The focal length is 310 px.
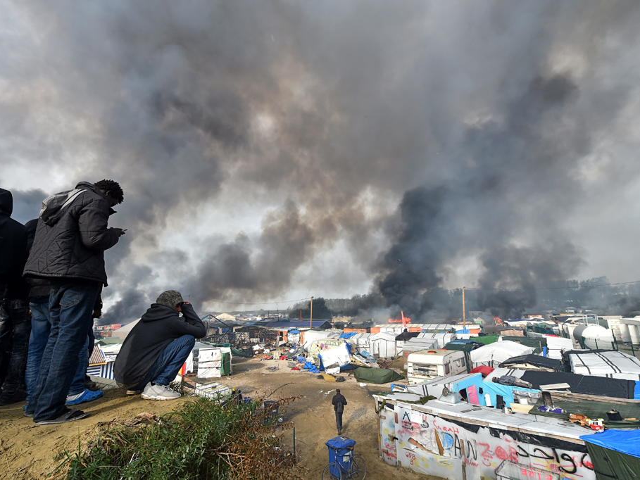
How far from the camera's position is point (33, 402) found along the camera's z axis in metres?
2.92

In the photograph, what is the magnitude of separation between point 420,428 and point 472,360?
52.2ft

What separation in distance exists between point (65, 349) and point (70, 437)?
0.85 meters

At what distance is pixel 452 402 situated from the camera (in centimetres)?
1079

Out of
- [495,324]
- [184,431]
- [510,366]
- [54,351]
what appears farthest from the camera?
[495,324]

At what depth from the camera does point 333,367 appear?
2832cm

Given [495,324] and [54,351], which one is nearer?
[54,351]

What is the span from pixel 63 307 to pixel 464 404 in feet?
40.0

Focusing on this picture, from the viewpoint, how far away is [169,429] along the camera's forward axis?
2437 millimetres

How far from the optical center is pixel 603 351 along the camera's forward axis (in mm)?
19620

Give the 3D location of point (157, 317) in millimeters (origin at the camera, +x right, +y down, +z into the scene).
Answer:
(-2136, 1025, 3961)

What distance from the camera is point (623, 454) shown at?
7132mm

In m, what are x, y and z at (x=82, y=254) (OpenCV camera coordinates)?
(-2.39, 0.15, 3.01)

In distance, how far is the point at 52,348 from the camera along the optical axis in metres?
2.95

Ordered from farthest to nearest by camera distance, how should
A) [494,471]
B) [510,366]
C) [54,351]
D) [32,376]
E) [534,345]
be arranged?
[534,345] > [510,366] > [494,471] > [32,376] > [54,351]

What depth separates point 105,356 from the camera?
24151 millimetres

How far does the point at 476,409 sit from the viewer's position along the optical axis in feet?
33.9

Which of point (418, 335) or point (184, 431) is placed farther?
point (418, 335)

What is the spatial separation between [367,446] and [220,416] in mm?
13531

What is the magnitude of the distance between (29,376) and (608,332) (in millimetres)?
46495

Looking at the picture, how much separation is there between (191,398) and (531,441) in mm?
9441

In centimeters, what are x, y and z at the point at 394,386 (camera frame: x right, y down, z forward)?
(427, 847, 1773)

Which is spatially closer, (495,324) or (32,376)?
(32,376)
